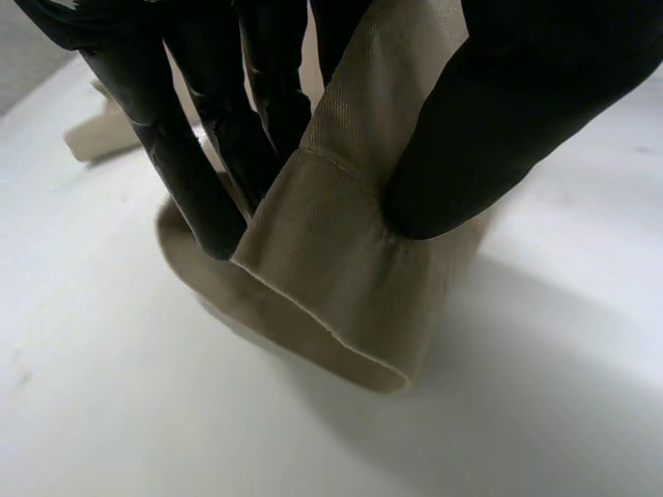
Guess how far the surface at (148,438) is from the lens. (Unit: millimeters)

157 millimeters

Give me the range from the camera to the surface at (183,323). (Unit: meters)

0.186 meters

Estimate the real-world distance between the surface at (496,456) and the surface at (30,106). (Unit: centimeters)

69.7 centimeters

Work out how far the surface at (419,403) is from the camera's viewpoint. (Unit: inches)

5.5 inches

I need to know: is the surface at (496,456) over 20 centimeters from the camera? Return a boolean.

false

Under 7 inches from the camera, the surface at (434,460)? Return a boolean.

true

